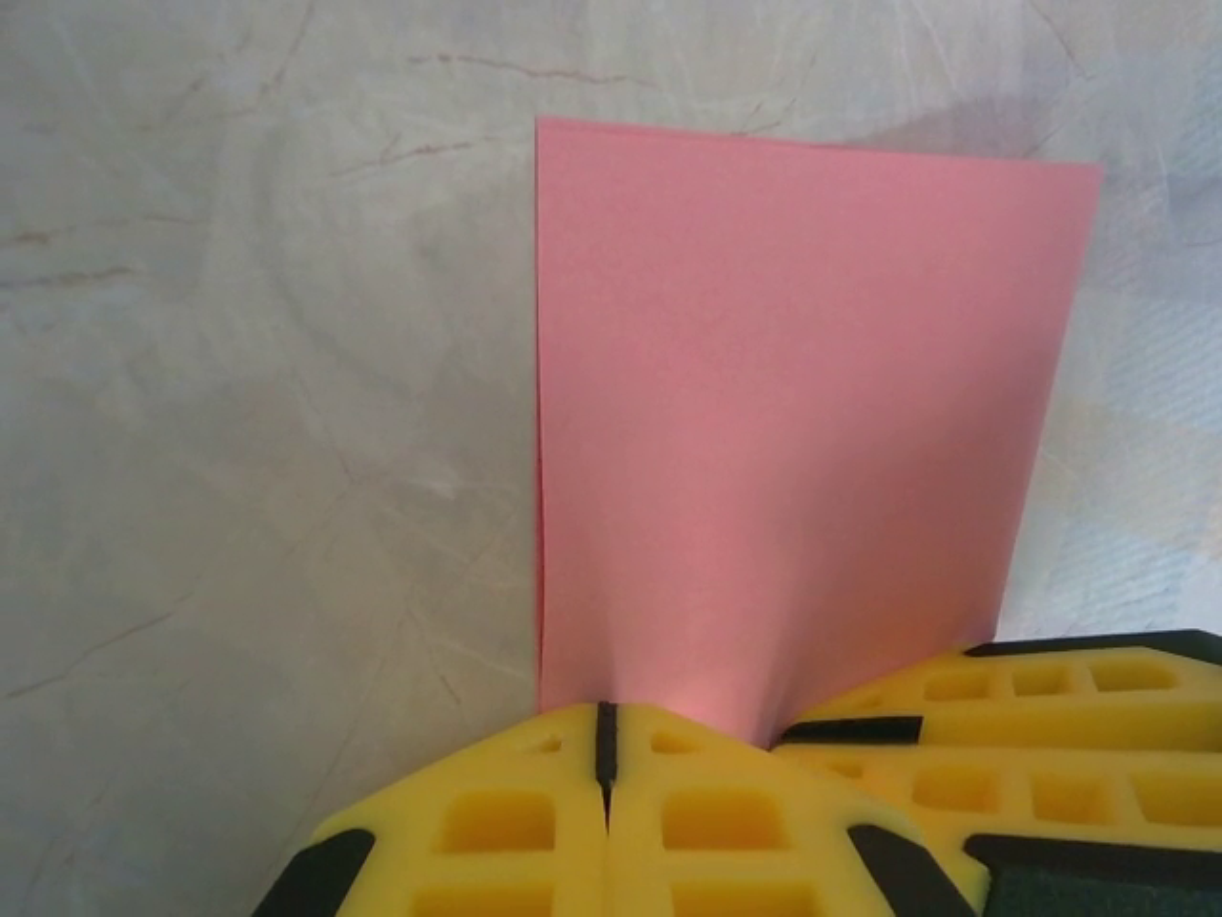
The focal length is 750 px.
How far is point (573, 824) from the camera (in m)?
0.064
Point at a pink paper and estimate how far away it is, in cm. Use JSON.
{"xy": [799, 339], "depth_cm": 9.4}
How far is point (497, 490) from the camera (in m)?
0.074
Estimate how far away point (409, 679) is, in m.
0.075
